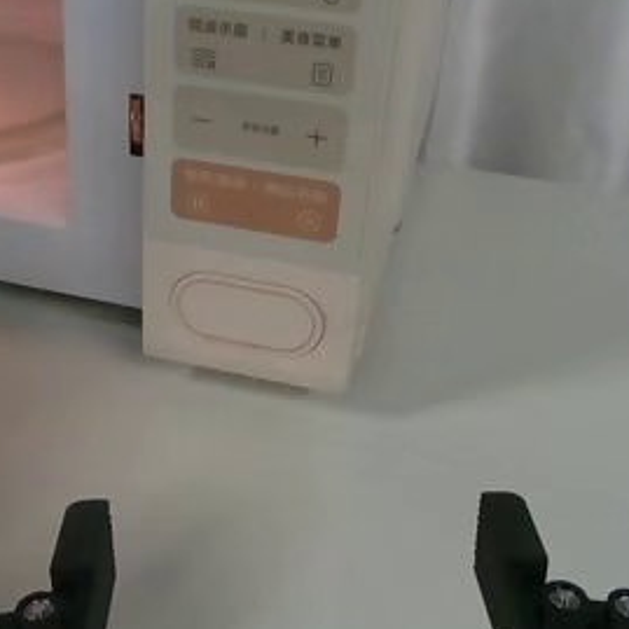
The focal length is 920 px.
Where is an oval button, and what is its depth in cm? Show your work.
Pixel: (249, 319)
Opposite edges: (170, 299), (323, 325)
Span in the image = √((323 - 170)² + (325 - 299)²) = 155 px
Actual span ≈ 5.7 cm
Depth = focal length · actual span / span in the image = 920 · 5.7 / 155 = 33.8 cm
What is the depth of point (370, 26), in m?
0.280
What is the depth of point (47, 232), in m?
0.370
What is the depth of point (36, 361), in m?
0.371
